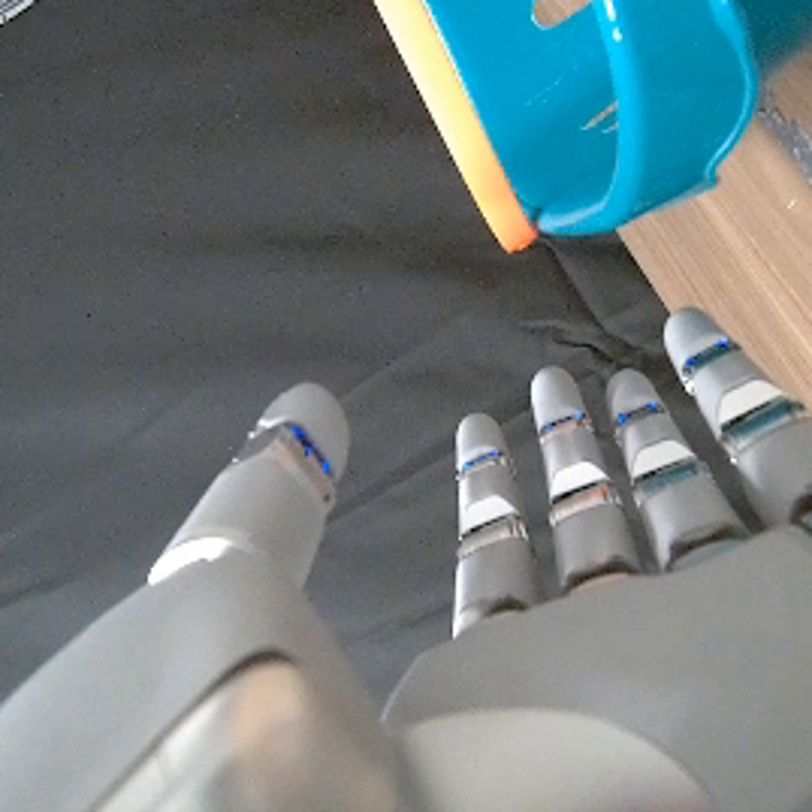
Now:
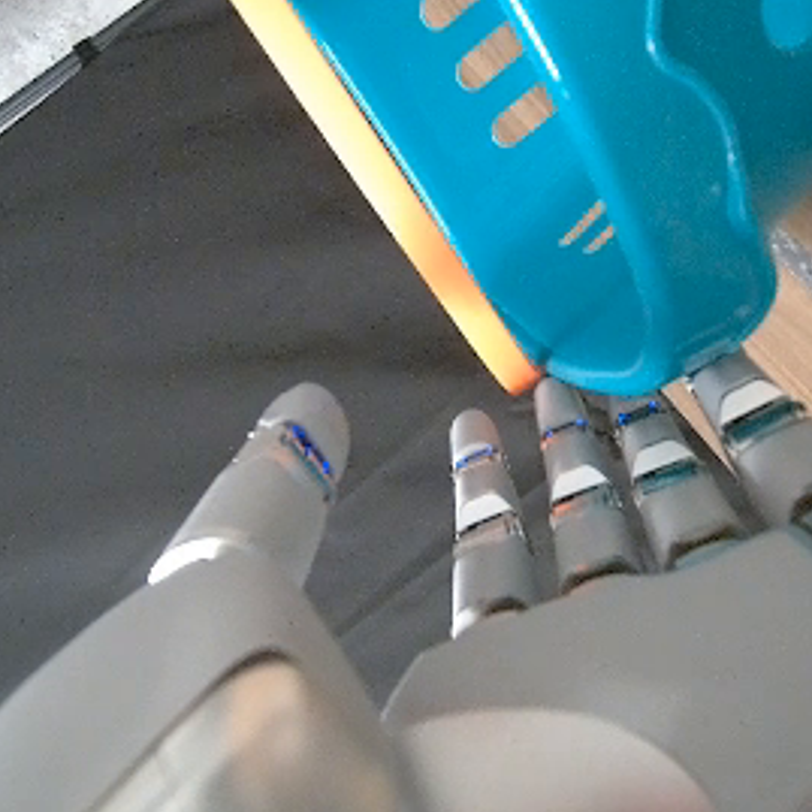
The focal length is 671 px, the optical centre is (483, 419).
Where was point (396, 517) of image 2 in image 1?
[401, 416]
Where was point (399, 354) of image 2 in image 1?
[423, 257]
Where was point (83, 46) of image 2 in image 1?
out of view
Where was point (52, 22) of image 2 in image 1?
out of view
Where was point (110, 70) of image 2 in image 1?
out of view
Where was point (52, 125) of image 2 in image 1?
out of view
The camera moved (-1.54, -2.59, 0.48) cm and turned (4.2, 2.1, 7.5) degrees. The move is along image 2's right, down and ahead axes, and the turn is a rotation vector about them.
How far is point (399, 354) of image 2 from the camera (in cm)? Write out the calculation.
Same point in image 1: (423, 257)
Lens distortion: small, but non-square pixels can throw off triangulation
Estimated depth ≈ 59.7 cm
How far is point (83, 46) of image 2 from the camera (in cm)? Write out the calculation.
Same point in image 1: out of view, so can't triangulate
Estimated depth ≈ 81.3 cm
